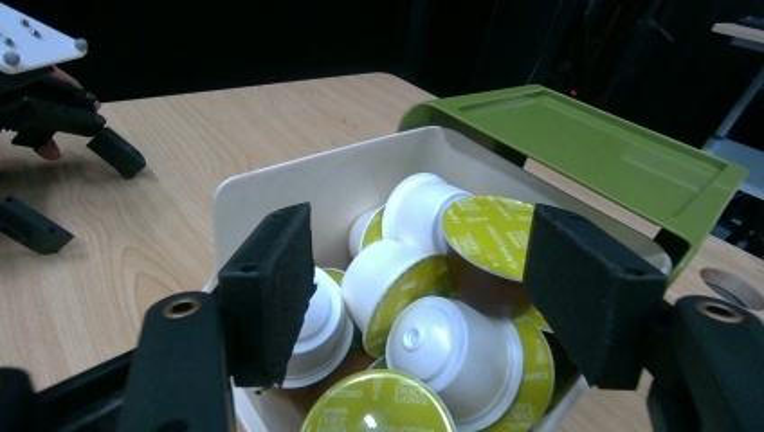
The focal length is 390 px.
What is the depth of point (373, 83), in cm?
62.1
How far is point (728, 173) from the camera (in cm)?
20.5
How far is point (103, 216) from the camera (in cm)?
28.3
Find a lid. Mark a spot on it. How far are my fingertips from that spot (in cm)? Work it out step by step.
Where the fingertips would meet: pixel (412, 245), depth ≈ 11.2 cm
Lid: pixel (381, 400), depth ≈ 12.9 cm
Ahead = object depth − fingertip depth = 12.9 − 11.2 = 1.7 cm
Right of the fingertips ≈ -0.9 cm
Down from the fingertips ≈ 5.2 cm
Straight-line distance = √(ahead² + right² + down²) = √(1.7² + (-0.9)² + 5.2²) = 5.5 cm
